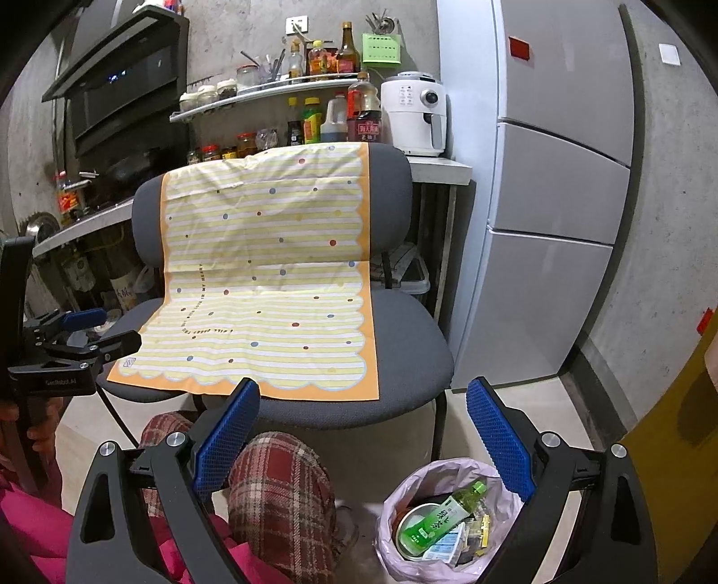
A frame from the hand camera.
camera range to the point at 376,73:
76.3 centimeters
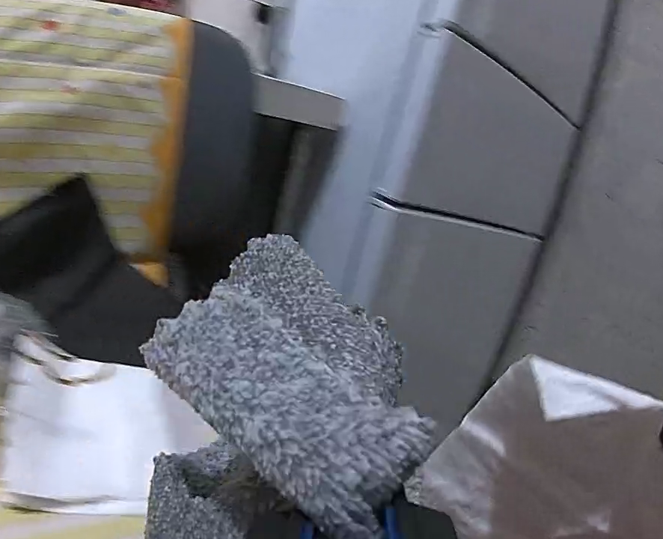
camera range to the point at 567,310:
99.1 centimeters
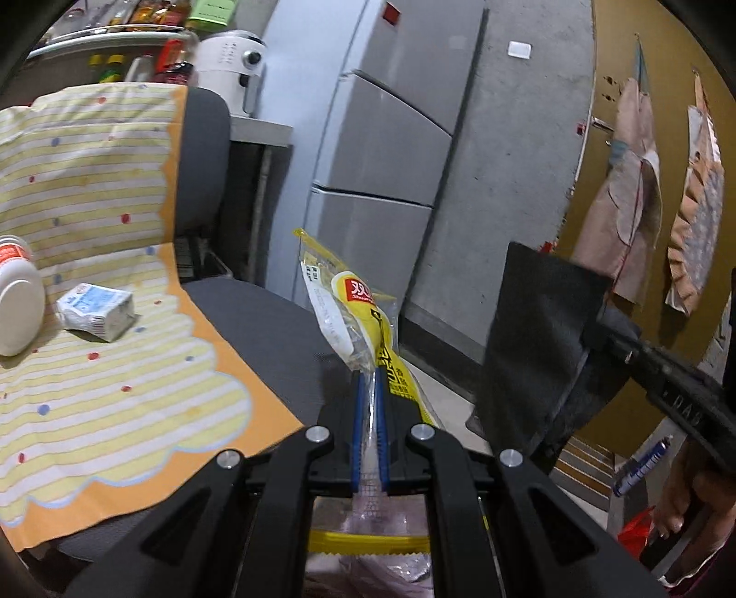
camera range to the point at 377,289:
89.1 centimeters
